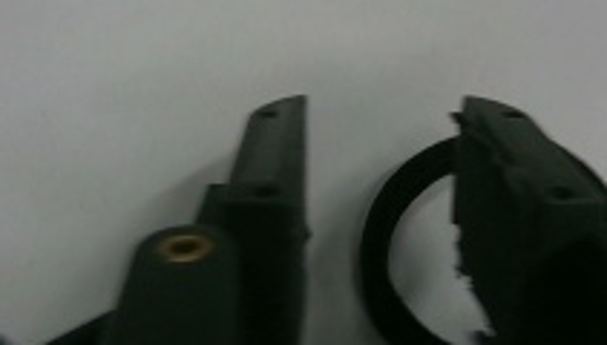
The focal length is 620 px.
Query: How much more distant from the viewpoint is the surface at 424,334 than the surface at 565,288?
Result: approx. 38 millimetres
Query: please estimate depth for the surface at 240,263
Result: approx. 78 millimetres
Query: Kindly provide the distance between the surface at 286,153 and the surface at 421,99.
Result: approx. 56 millimetres
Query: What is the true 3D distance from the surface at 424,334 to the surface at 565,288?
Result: approx. 42 millimetres
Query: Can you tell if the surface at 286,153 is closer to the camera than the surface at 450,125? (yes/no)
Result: yes
